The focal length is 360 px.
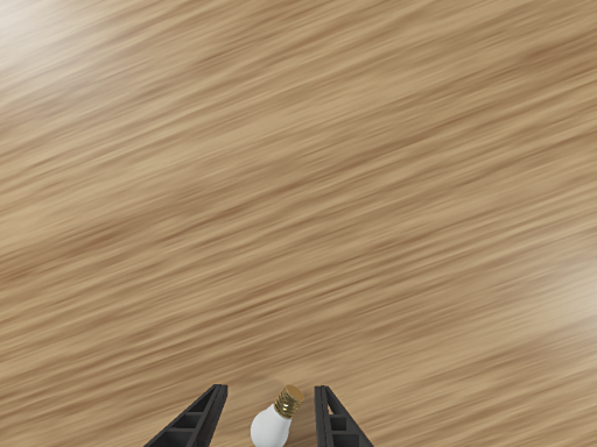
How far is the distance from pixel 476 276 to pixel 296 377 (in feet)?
0.514

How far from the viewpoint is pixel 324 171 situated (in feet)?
0.893

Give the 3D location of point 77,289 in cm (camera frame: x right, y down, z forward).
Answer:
(-17.3, 5.2, 28.4)

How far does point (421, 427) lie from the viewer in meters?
0.279

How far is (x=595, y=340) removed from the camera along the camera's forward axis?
27.1 centimetres

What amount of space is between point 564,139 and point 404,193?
12.2 centimetres

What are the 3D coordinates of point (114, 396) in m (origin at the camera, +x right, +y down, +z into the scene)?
(-0.145, 0.137, 0.287)

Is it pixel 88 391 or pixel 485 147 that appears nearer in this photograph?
pixel 485 147

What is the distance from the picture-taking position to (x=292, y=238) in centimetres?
27.5

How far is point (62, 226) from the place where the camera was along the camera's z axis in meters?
0.282

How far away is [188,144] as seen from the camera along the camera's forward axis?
0.902 ft

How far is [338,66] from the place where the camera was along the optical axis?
10.55 inches

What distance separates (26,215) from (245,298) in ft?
0.600

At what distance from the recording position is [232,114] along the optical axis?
273mm

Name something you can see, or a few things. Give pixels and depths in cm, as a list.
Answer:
- bulb [276,419]: 25.9 cm

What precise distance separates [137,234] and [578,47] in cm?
35.4
